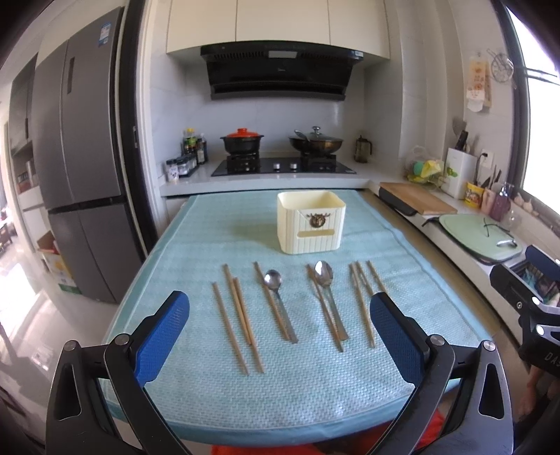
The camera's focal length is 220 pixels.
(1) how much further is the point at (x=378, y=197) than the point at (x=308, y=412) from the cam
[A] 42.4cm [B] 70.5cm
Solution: [B]
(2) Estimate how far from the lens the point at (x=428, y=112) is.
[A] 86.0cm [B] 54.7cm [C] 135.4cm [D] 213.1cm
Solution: [A]
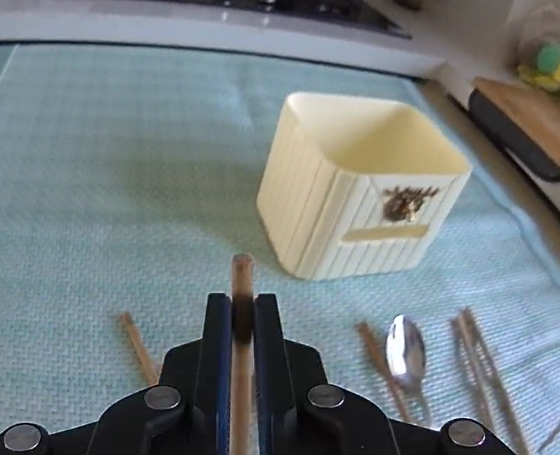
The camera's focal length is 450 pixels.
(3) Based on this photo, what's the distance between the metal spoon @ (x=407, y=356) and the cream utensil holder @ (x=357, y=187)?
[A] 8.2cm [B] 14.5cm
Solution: [B]
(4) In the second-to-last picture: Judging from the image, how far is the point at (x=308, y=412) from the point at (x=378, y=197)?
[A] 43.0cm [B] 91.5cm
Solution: [B]
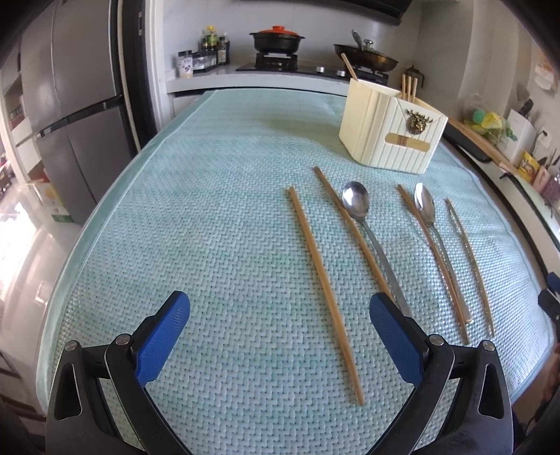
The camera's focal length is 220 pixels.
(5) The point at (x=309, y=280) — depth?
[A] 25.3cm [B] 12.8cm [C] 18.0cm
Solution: [C]
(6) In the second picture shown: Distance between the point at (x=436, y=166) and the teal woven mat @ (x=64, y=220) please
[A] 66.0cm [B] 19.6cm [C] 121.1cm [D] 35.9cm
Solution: [D]
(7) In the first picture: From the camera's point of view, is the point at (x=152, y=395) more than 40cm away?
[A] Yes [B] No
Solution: [B]
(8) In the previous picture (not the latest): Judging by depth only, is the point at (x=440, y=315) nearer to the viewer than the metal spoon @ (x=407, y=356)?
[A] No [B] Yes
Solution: [A]
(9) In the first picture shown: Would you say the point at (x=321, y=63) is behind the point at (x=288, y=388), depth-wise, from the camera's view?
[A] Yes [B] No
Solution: [A]
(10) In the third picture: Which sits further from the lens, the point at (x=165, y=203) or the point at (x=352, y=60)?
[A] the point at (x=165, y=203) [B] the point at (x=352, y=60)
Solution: [B]
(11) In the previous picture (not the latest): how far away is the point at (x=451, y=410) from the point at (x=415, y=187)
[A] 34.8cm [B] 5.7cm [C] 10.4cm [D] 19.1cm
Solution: [D]
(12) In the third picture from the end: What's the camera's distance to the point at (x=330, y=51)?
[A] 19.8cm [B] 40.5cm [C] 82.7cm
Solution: [C]
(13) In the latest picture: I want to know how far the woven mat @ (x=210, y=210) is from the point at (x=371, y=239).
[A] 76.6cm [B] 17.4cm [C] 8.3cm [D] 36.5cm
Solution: [B]
